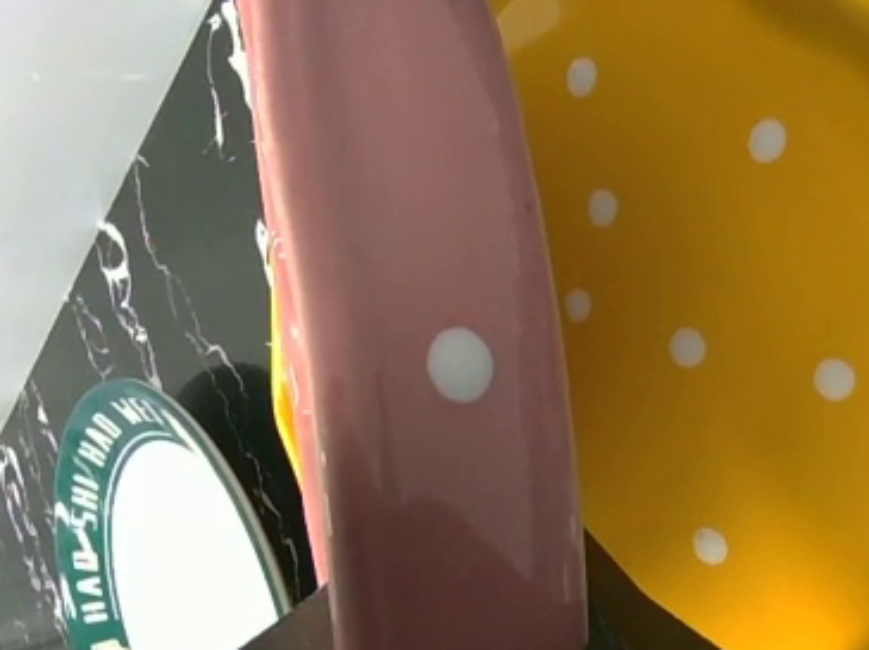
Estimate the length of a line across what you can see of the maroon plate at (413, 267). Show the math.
Real size ≈ 2.5 cm
Edge pixels: (300, 391), (559, 355)
Size in pixels = √((559 - 300)² + (391 - 355)²) = 261 px
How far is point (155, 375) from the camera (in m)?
0.380
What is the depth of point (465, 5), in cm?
8.7
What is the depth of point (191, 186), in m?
0.334
